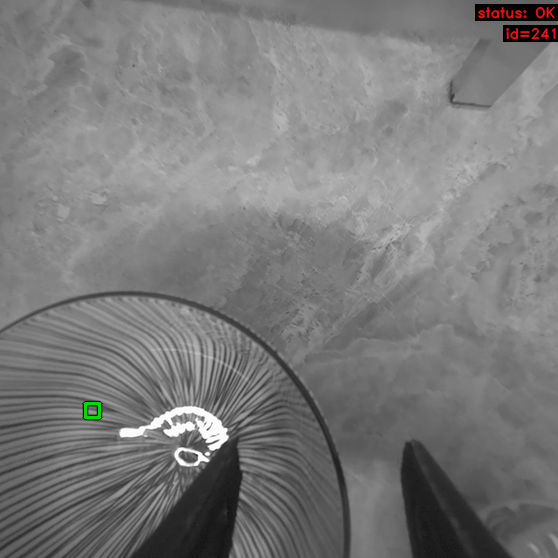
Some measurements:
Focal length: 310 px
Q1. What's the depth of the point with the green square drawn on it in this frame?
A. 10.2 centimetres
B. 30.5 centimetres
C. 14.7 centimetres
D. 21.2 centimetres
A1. A. 10.2 centimetres

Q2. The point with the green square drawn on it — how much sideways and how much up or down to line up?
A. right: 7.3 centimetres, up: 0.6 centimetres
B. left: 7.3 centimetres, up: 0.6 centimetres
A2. B. left: 7.3 centimetres, up: 0.6 centimetres

